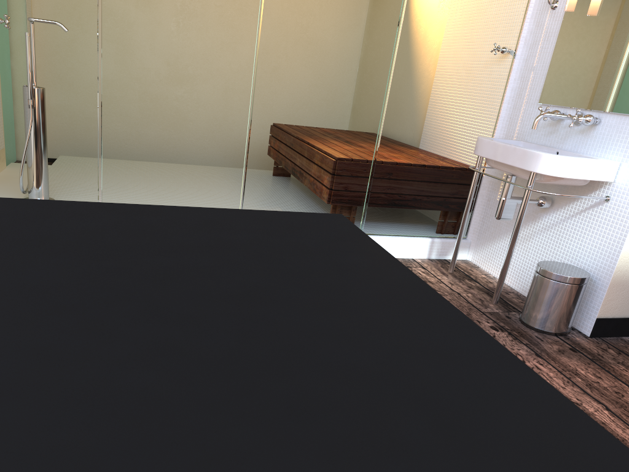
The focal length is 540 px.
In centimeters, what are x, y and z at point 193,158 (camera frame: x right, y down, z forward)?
(-59, -49, 265)

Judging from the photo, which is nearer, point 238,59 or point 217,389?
point 217,389

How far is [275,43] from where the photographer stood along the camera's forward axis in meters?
2.57

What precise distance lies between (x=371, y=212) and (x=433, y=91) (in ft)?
2.35

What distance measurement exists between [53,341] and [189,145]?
7.96 ft

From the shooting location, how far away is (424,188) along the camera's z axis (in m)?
3.06

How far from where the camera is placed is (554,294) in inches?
90.9

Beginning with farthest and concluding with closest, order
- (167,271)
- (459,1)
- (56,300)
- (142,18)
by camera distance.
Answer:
1. (459,1)
2. (142,18)
3. (167,271)
4. (56,300)

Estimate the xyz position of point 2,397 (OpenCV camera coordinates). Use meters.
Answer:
(-0.15, 0.07, 0.26)

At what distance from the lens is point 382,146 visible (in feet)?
9.51

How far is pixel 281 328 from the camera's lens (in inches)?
14.5

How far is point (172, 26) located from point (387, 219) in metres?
1.47

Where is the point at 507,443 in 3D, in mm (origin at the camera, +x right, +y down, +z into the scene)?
(99, 95, 278)

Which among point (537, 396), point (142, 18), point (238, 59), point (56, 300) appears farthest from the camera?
point (238, 59)

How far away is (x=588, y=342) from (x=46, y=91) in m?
2.59

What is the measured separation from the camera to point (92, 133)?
2.49m

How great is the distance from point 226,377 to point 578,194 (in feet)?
8.35

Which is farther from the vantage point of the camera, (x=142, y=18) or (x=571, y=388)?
(x=142, y=18)

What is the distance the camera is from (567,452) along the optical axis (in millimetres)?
278

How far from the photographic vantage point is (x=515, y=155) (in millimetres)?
2391

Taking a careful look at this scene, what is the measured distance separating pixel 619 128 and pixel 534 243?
68 cm

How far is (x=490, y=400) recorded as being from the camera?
31cm

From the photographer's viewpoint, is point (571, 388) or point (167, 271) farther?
point (571, 388)
